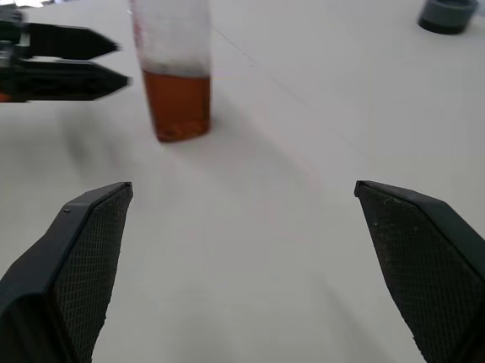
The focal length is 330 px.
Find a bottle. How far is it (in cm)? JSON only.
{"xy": [169, 1], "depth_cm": 22.5}
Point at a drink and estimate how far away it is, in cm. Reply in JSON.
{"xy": [178, 99], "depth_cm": 27.7}
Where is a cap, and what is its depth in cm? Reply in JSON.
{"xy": [446, 15], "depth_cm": 45.6}
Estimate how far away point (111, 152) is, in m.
0.31
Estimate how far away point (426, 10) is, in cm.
47.9
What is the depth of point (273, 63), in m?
0.42
